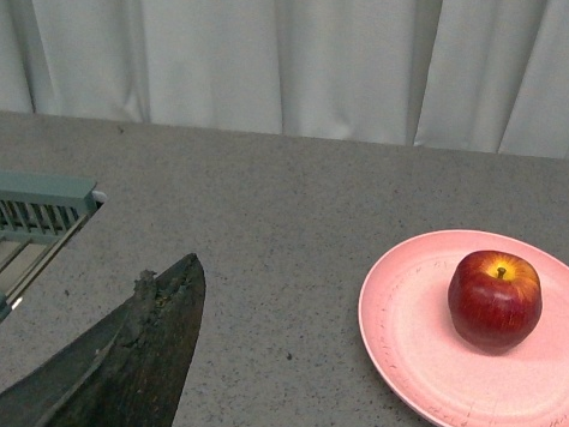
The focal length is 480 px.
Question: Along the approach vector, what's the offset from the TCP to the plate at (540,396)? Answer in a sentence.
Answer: I'd say 166 millimeters.

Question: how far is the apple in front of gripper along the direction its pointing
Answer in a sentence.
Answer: It's 207 millimeters.

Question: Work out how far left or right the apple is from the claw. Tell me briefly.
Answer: 102 millimeters right.

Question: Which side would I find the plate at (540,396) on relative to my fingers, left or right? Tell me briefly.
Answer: Looks like right.

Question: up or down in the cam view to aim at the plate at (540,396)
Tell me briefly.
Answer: Direction: down.

